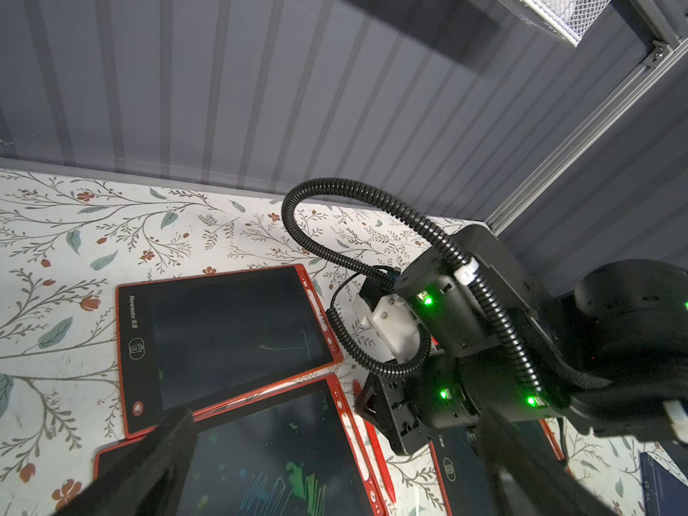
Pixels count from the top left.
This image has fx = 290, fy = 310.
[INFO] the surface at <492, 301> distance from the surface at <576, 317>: 63 millimeters
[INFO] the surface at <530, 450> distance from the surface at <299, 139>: 470 millimeters
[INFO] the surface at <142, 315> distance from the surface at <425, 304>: 279 millimeters
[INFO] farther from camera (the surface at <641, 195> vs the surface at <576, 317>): the surface at <641, 195>
